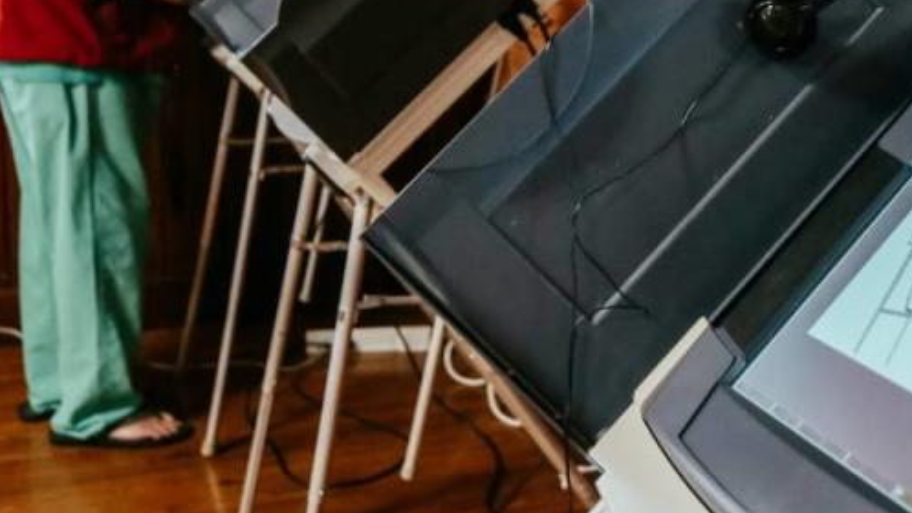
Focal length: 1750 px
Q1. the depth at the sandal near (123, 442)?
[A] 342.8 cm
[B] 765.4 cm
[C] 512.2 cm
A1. [A]

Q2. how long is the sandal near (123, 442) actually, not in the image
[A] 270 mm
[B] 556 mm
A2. [A]

